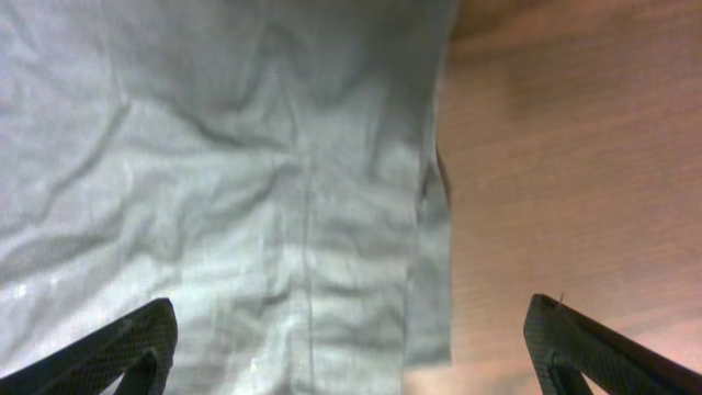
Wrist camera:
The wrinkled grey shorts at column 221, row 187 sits 0.09 meters from the gripper's fingertips.
